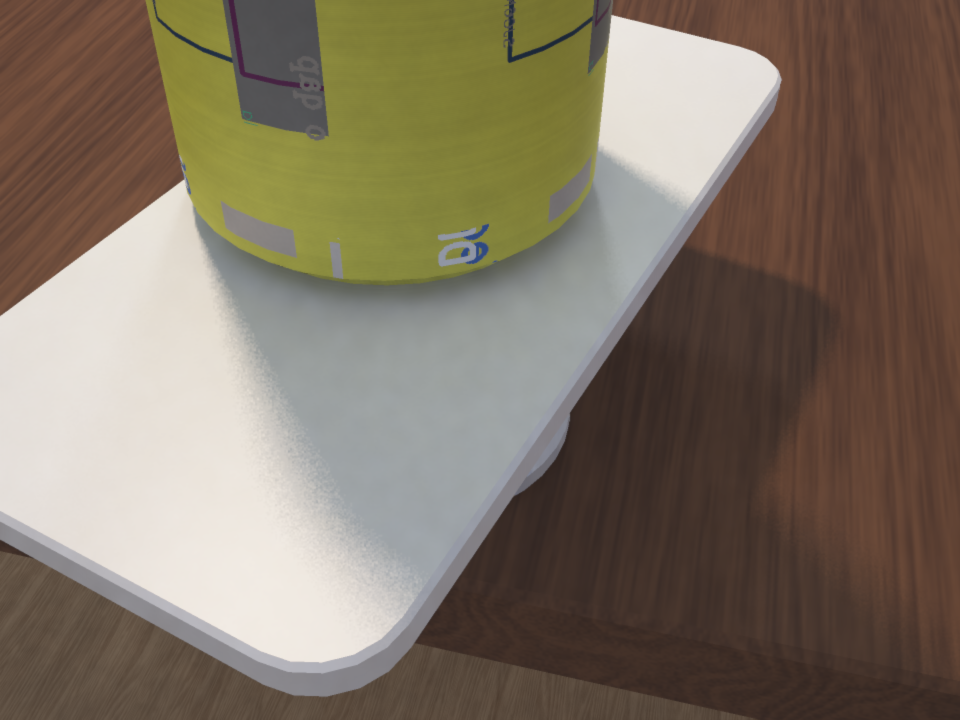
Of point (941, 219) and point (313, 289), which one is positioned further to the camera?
point (941, 219)

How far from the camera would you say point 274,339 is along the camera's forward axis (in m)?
0.182

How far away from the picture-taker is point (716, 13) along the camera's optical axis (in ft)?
1.344

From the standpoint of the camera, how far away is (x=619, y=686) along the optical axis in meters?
0.230

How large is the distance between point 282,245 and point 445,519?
0.060 metres

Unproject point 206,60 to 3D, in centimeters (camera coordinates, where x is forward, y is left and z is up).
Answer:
(16.5, 4.3, 4.7)

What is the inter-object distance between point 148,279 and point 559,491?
0.100m

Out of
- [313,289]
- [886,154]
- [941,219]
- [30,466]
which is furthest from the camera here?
[886,154]

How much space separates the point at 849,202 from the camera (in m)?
0.319

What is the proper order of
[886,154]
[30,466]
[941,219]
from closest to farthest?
[30,466]
[941,219]
[886,154]

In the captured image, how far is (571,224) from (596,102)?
26 mm

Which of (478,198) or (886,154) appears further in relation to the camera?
(886,154)

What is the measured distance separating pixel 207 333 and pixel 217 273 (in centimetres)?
1.7

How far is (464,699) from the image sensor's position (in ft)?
3.532

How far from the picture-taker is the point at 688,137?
0.758 feet

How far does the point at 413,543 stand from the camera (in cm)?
15.1

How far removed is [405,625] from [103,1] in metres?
0.349

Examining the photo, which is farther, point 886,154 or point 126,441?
point 886,154

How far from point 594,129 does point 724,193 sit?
137mm

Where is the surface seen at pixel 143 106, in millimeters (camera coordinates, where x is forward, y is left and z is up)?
(355, 113, 85)

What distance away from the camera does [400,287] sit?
0.633 feet

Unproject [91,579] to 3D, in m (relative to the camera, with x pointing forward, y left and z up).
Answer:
(0.151, 0.055, -0.031)

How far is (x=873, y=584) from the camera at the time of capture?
0.719ft
